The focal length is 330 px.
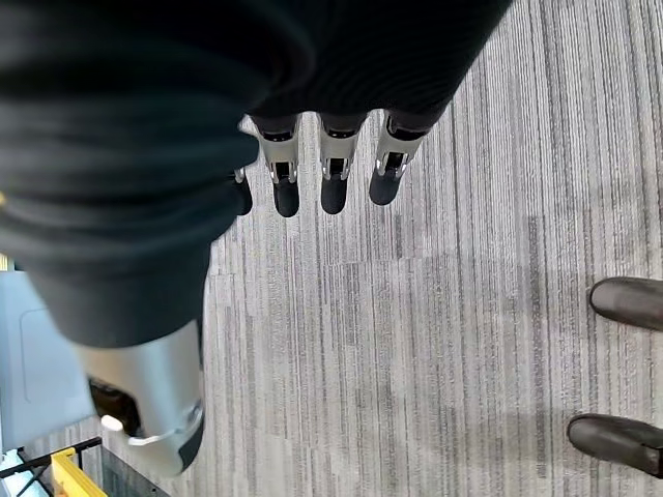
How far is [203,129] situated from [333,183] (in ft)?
0.428

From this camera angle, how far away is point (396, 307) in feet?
2.065

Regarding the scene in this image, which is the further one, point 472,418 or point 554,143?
point 472,418

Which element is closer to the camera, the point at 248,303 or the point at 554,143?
the point at 554,143

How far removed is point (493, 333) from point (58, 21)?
2.013 ft

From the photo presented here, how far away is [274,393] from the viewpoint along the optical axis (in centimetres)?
82.9

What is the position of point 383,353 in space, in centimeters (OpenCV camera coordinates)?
(13.5, 17.7, 64.9)

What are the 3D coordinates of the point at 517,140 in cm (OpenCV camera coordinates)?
(31.4, -19.3, 51.1)

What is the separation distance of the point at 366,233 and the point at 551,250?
0.998 ft

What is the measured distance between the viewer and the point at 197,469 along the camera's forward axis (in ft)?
3.408

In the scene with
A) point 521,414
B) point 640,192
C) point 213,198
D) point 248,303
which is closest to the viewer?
point 213,198

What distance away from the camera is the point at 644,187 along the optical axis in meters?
0.438

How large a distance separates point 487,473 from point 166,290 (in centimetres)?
68.4

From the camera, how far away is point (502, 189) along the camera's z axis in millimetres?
524

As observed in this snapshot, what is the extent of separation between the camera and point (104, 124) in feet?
0.143

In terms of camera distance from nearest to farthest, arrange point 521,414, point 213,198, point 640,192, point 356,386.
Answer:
point 213,198, point 640,192, point 521,414, point 356,386

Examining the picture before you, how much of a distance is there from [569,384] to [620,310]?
0.433 feet

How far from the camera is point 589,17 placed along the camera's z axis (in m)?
0.461

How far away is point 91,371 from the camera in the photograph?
0.210 ft

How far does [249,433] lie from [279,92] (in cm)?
97.3

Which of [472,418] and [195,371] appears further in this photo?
[472,418]

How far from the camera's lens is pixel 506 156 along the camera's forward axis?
51.9 cm

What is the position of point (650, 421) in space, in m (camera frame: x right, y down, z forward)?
(0.456, 0.216, 0.438)
